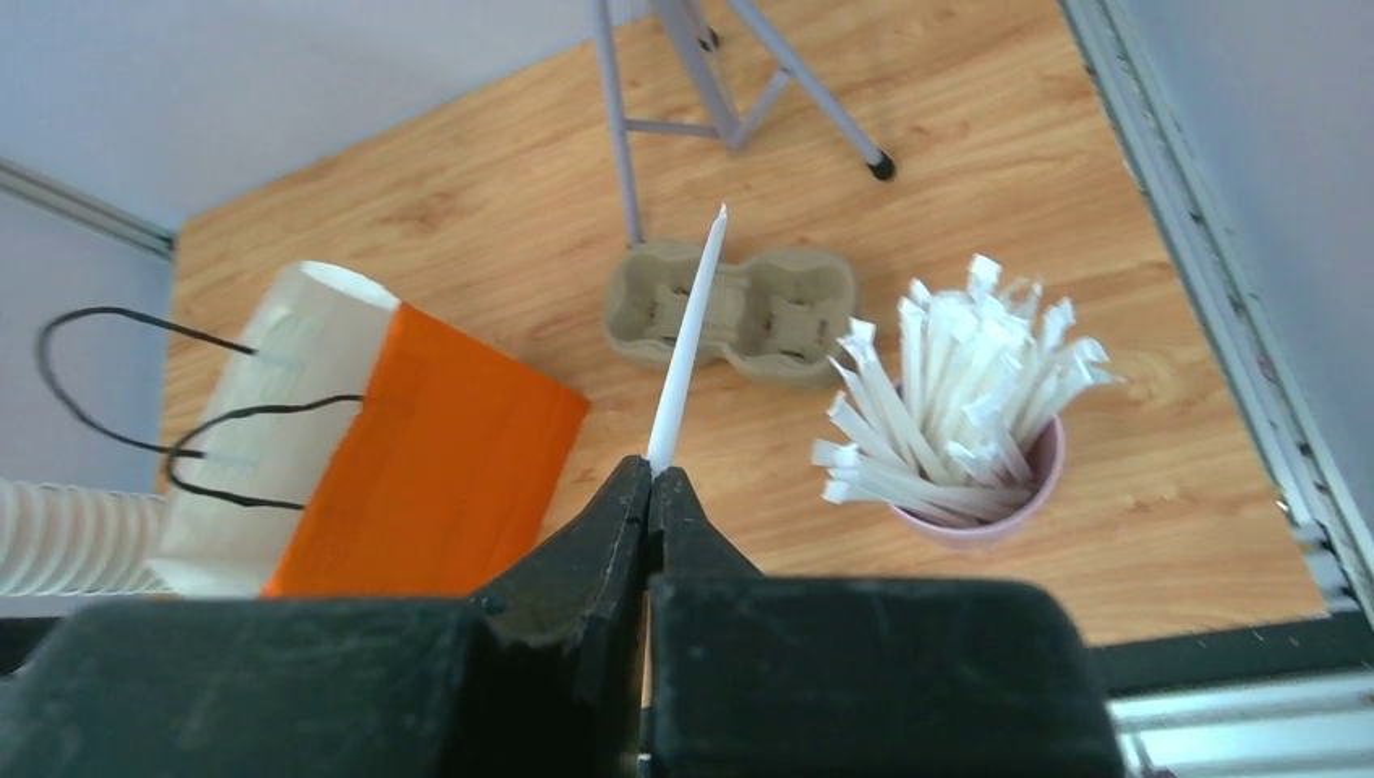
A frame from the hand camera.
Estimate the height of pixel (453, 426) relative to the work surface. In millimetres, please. about 175mm
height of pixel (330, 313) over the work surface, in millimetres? about 225mm
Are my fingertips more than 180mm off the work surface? yes
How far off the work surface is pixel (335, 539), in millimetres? about 236mm
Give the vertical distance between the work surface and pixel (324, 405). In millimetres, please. about 193mm
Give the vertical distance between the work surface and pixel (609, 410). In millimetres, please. about 0mm
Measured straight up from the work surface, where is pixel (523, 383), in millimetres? about 116mm
